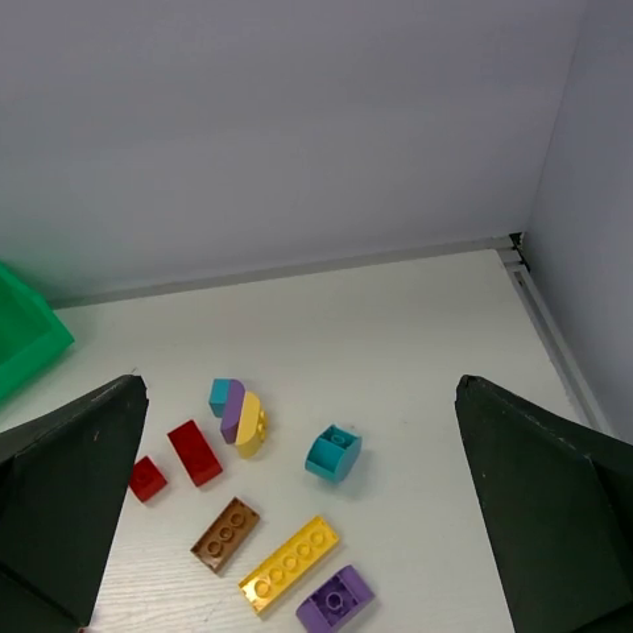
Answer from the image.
Input: Suppose the red lego at column 189, row 442 gets bumped leftward in the photo. Does that move it toward the centre?
Output: No.
Input: Should the gripper head left in the camera's view if it wants to get sideways closer to the purple brick at column 236, row 388?
Output: Yes.
